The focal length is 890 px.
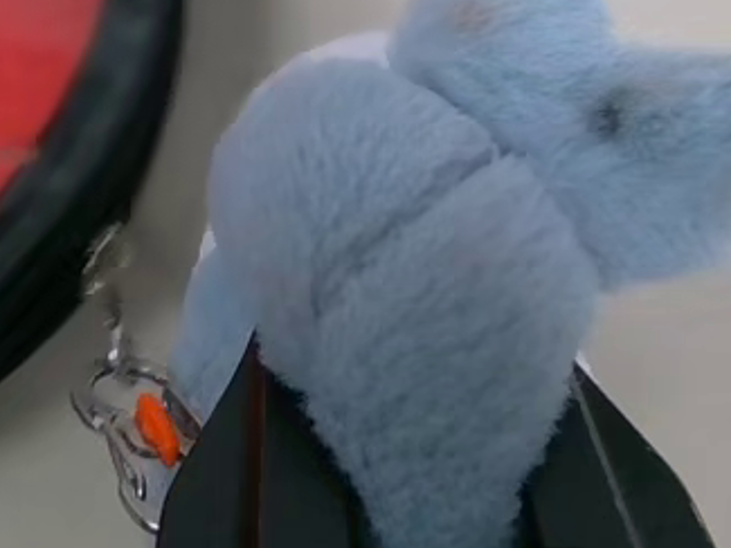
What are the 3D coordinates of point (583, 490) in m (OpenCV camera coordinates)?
(0.015, 0.015, 0.063)

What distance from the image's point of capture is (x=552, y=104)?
0.075 m

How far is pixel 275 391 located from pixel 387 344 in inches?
0.46

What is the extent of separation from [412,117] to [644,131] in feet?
0.061

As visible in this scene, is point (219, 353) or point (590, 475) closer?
point (590, 475)

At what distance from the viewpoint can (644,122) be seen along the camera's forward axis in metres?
0.072

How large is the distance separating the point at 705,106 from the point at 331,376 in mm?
36

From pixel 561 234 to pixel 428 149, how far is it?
0.039ft

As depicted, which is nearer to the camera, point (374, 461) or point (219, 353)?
point (374, 461)

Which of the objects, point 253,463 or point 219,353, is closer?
point 253,463

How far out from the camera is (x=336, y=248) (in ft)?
0.221

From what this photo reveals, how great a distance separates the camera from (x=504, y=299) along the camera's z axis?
0.210 feet

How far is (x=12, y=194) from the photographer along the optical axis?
0.459ft

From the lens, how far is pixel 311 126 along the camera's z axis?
0.237 ft

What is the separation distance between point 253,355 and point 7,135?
0.092 m

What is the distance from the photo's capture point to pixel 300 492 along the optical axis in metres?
0.061

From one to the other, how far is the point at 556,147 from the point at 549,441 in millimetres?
24

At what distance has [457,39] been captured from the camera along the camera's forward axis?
76 mm

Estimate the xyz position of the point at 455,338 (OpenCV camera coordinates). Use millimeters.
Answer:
(6, 4, 63)

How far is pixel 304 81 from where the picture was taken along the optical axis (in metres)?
0.078

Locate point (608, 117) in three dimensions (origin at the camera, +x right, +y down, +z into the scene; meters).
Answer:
(0.020, -0.013, 0.074)
